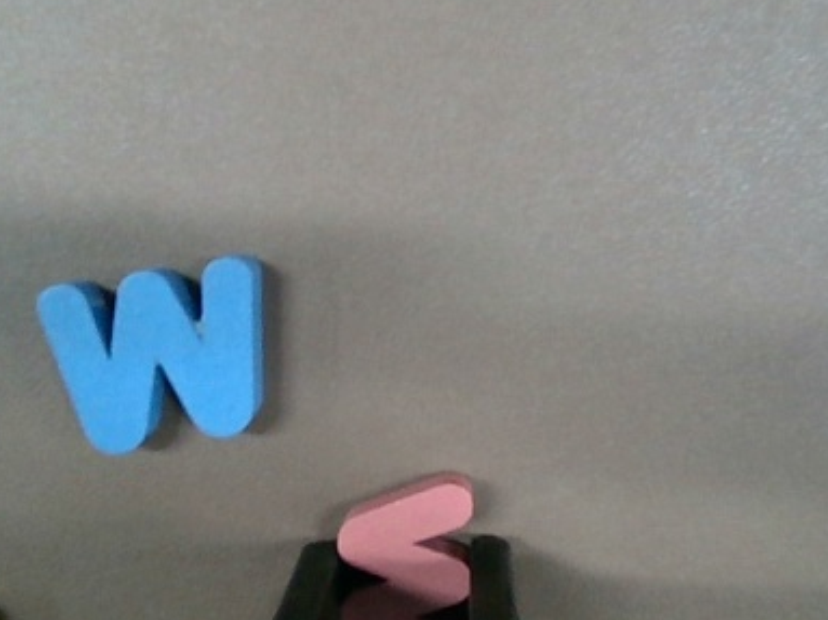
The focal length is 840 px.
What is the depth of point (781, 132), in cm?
15.1
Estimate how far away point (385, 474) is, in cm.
15.6
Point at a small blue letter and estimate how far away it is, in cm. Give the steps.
Location: (208, 353)
Edge pixels: (61, 374), (262, 341)
Apparent size = sqrt((262 - 61)^2 + (374 - 341)^2) = 204 px
Physical size ≈ 3.6 cm
Distance from the camera = focal length * physical size / apparent size = 840 * 3.6 / 204 = 14.8 cm
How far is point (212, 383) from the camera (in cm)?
14.7
